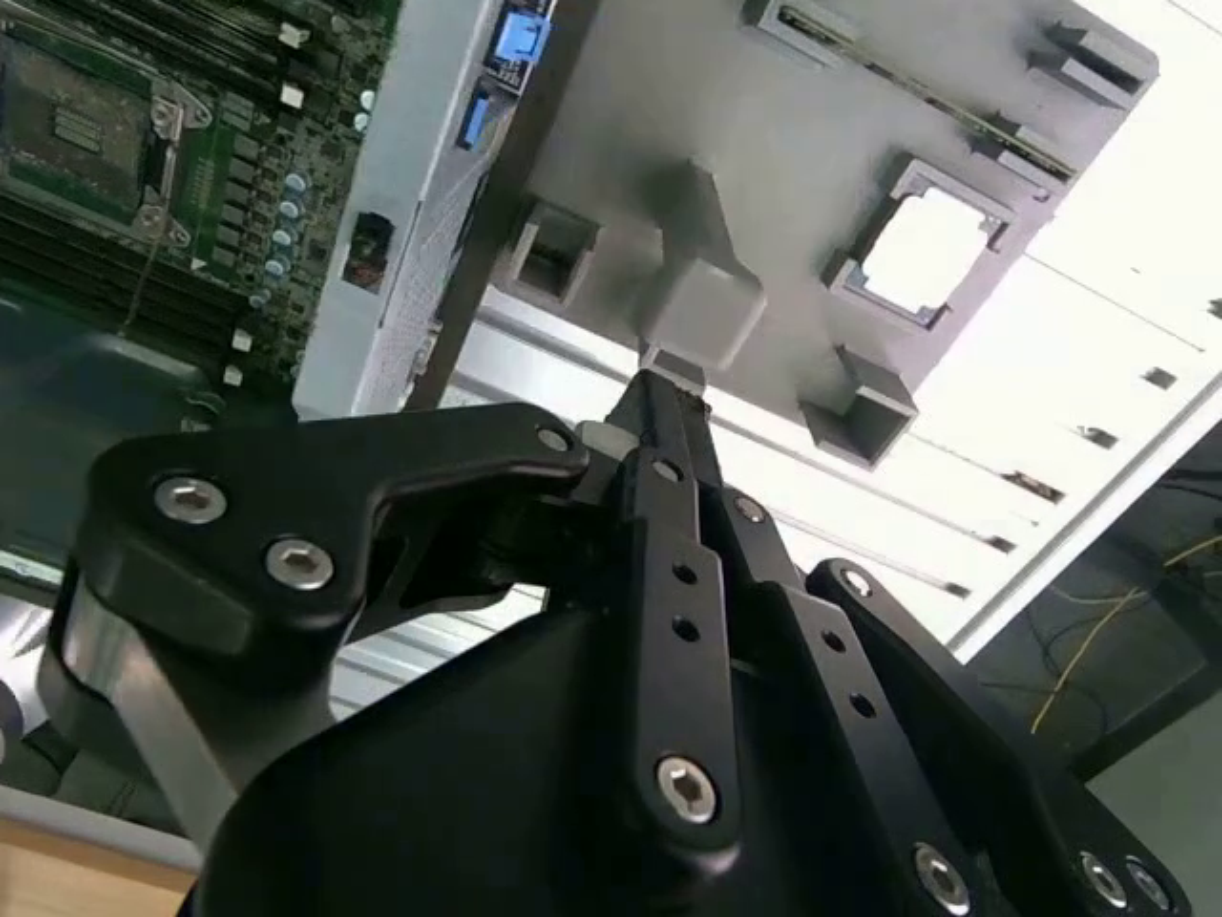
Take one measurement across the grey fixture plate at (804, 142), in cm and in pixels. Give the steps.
Real span ≈ 21.2 cm
Edges: (562, 109), (962, 328)
Span in the image = √((962 − 562)² + (328 − 109)²) = 456 px
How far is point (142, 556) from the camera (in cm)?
6.5
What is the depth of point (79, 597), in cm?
7.3
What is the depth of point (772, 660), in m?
0.094
